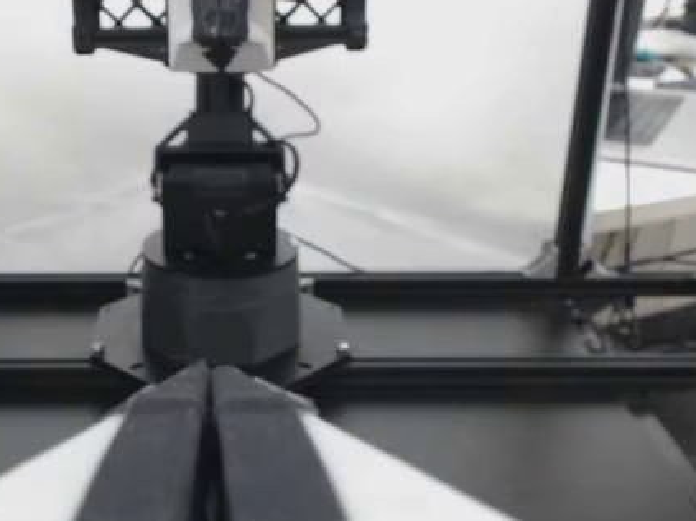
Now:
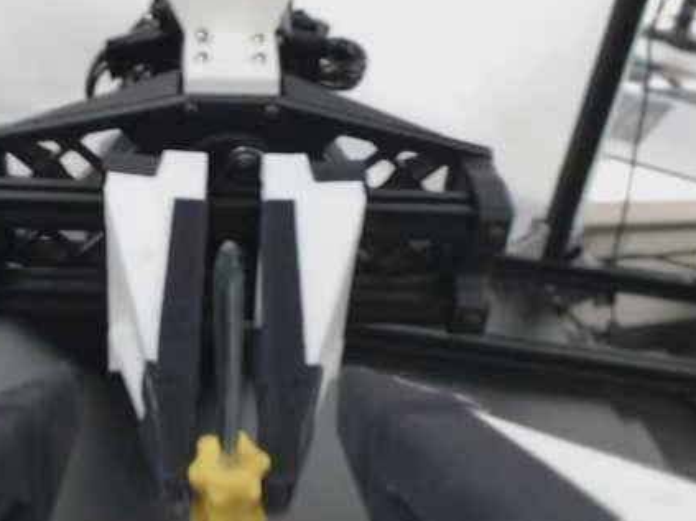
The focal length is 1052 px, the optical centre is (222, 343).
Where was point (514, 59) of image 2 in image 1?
[503, 102]
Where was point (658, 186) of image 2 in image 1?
[670, 185]
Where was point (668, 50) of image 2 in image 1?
[681, 37]
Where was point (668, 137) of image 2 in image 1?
[681, 132]
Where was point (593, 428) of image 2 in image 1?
[610, 430]
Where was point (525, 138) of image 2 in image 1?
[526, 170]
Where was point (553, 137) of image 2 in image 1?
[551, 164]
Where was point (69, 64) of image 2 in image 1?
[109, 167]
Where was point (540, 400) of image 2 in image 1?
[561, 411]
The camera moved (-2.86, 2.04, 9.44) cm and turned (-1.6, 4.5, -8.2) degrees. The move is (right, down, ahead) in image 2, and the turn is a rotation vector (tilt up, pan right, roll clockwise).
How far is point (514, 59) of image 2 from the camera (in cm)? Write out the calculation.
Same point in image 1: (503, 102)
Lens distortion: small
Corrected for the turn = (503, 102) rotated by (1.6, -4.5, 8.2) degrees = (451, 112)
Parallax in x = 451 - 514 = -63 px
Pixels from centre = 451 - 222 = 229 px
Depth = (focal length * move right - pixels from centre * move ahead) / parallax = (1052 * (-2.86) - 229 * 9.44) / (-63) = (-3008.72 - 2161.76) / (-63) = -5170.48 / (-63) = 82.1 cm
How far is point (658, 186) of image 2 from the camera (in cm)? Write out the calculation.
Same point in image 1: (670, 185)
Lens distortion: small
Corrected for the turn = (670, 185) rotated by (1.6, -4.5, 8.2) degrees = (596, 218)
Parallax in x = 596 - 658 = -62 px
Pixels from centre = 596 - 222 = 374 px
Depth = (focal length * move right - pixels from centre * move ahead) / parallax = (1052 * (-2.86) - 374 * 9.44) / (-62) = (-3008.72 - 3530.56) / (-62) = -6539.28 / (-62) = 105.5 cm
